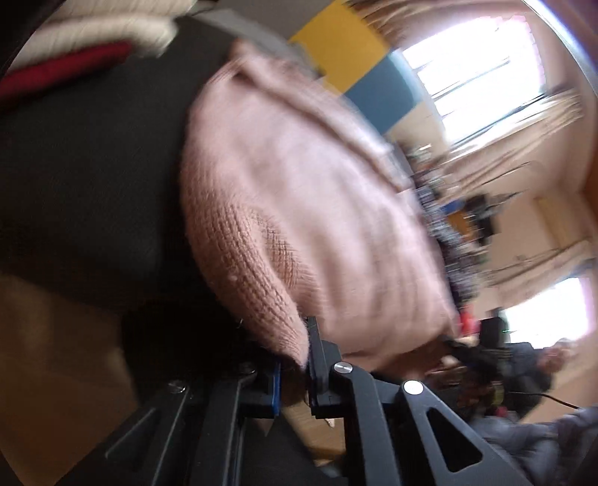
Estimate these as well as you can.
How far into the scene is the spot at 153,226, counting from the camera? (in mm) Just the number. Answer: 90
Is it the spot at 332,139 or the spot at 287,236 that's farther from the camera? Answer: spot at 332,139
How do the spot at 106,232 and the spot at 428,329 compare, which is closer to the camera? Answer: spot at 106,232
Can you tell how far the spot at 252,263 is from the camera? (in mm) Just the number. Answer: 84
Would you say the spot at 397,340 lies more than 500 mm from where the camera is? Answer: Nope
